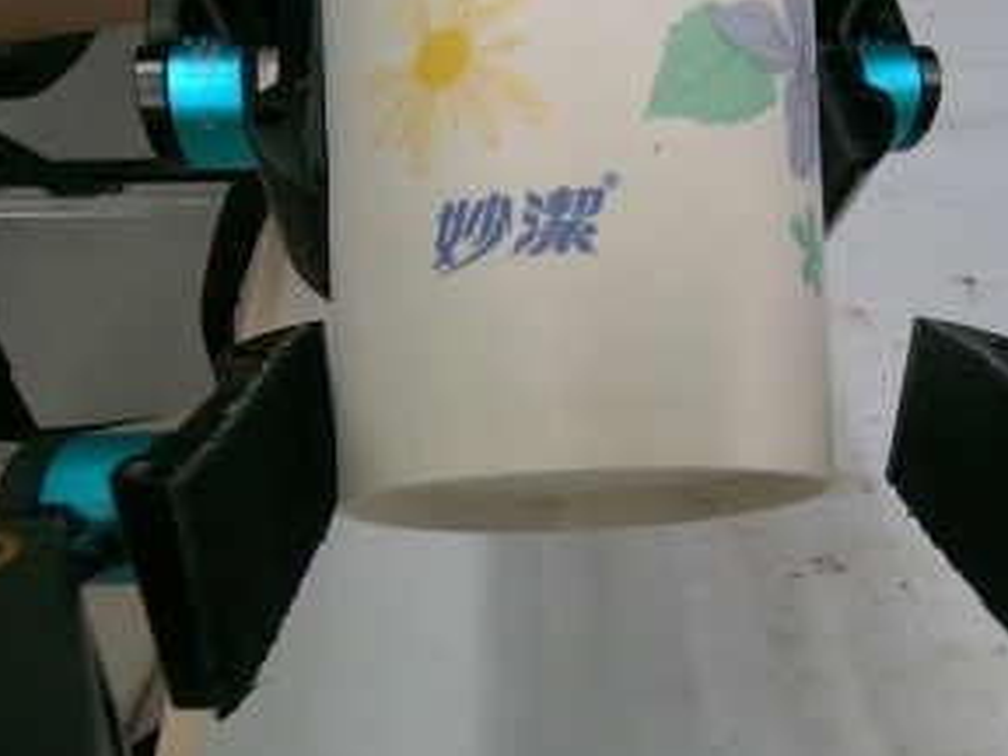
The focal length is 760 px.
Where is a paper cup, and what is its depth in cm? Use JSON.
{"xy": [579, 351], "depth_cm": 7.6}
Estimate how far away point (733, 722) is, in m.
0.183
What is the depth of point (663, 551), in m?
0.214
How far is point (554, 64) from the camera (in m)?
0.072
